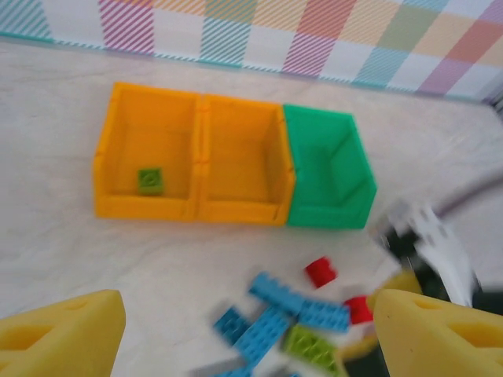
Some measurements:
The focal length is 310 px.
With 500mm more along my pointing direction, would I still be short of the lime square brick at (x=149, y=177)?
No.
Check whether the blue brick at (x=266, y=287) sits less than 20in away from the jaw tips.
Yes.
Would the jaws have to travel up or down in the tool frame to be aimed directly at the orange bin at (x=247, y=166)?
Down.
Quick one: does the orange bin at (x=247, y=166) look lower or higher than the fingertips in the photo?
Higher.
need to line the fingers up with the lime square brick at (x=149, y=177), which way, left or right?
Left.
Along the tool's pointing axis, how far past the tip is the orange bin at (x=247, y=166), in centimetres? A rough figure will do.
~39cm.
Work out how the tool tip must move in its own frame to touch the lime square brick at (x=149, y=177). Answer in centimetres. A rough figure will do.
13cm to the left; 9cm down; 31cm forward.
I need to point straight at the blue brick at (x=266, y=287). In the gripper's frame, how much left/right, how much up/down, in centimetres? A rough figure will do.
2cm to the right; 19cm down.
